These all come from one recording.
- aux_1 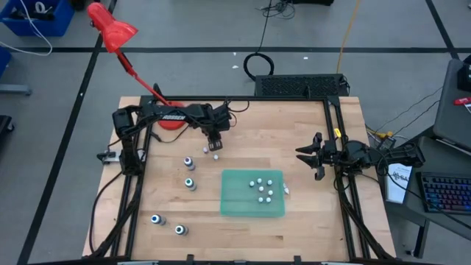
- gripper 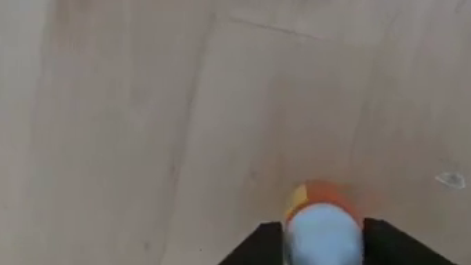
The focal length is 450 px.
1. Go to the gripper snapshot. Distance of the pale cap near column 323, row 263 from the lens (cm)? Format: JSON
{"result_cm": 8.8}
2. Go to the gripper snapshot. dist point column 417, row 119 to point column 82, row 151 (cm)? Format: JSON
{"result_cm": 9.8}
